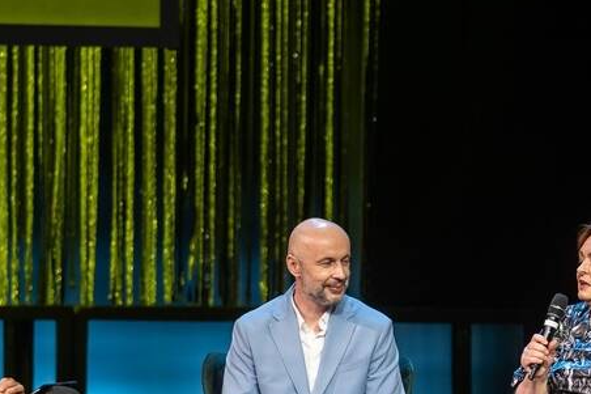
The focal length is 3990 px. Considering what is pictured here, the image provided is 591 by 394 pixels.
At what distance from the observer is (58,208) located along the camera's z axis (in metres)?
17.1

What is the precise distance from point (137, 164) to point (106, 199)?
20 centimetres

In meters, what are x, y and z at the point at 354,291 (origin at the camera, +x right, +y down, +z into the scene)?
(0.26, 0.41, 17.53)

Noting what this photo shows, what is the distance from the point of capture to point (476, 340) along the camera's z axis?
16796 mm

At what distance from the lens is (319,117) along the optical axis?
1732cm

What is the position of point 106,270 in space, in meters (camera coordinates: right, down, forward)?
(-0.81, 0.32, 17.19)

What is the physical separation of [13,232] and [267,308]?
24.1 ft

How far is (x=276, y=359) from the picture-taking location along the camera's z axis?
9638mm

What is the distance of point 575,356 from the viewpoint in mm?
9408

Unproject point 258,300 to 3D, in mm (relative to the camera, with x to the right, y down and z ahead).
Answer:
(-162, 448, 17298)

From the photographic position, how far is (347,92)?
17350 mm

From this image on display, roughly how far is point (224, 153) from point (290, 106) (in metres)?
0.35

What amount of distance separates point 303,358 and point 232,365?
0.58 feet

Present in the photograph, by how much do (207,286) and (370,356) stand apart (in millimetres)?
7587

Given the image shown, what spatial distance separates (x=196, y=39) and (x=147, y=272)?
3.37ft

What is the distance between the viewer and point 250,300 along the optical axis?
56.7 feet

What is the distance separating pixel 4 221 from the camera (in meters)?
17.0

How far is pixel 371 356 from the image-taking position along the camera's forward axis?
970 cm
